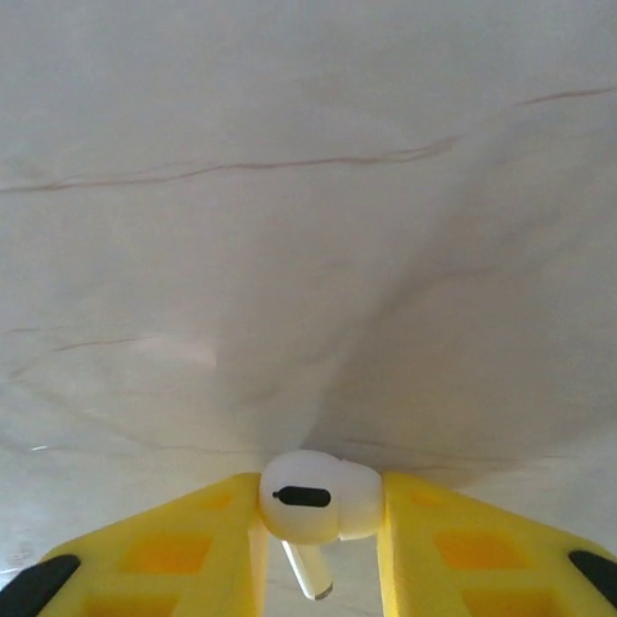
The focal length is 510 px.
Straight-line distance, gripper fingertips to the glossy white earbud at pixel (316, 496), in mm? Around 9 millimetres, I'd say.
